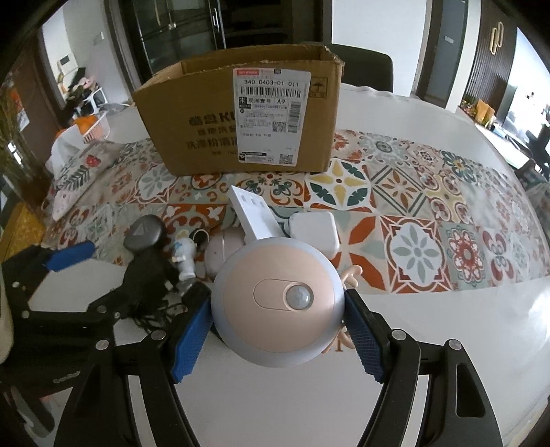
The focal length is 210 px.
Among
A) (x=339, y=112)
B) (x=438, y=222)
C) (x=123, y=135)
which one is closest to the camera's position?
(x=438, y=222)

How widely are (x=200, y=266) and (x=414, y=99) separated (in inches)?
29.06

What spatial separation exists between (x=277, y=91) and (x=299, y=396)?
0.291 m

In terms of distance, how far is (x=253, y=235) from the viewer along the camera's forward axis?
0.592 feet

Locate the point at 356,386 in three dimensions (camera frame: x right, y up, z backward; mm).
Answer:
(71, -135, -146)

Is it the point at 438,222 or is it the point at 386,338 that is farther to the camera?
the point at 438,222

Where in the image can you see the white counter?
[447, 309]

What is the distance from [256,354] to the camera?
0.292 ft

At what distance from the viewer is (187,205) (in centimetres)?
26.0

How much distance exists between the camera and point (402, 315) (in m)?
0.175

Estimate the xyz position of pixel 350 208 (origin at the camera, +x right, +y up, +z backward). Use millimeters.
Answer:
(87, 34, -244)

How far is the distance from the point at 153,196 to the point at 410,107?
65.2cm

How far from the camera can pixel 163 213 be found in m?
0.256

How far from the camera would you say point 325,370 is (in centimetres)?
15.7

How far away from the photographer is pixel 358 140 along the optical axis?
12.58 inches

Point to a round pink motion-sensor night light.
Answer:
(277,303)

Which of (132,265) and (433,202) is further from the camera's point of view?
(433,202)

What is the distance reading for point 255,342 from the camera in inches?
3.50

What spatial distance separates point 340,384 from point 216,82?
1.030 ft
